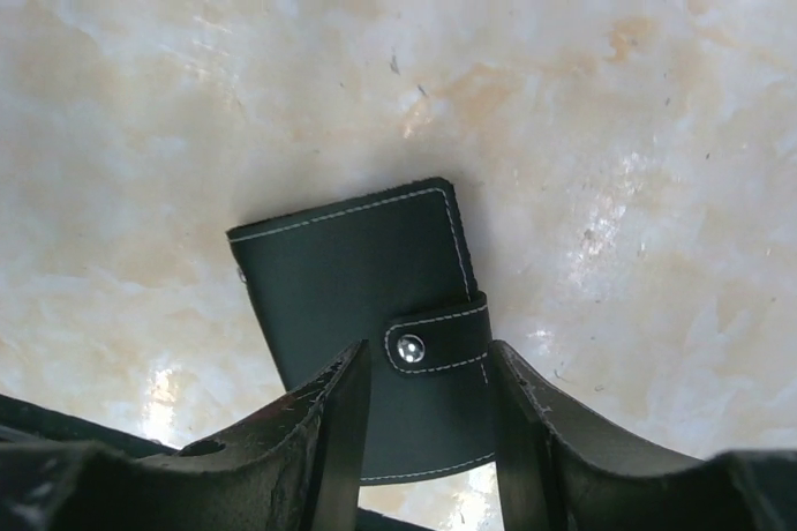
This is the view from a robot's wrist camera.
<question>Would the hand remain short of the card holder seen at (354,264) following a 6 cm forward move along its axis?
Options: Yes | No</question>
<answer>No</answer>
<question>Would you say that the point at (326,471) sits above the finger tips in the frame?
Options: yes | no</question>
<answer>no</answer>
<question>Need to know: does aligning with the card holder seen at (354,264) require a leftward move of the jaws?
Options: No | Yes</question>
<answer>Yes</answer>
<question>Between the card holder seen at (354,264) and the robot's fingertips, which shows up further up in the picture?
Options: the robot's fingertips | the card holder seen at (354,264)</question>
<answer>the card holder seen at (354,264)</answer>
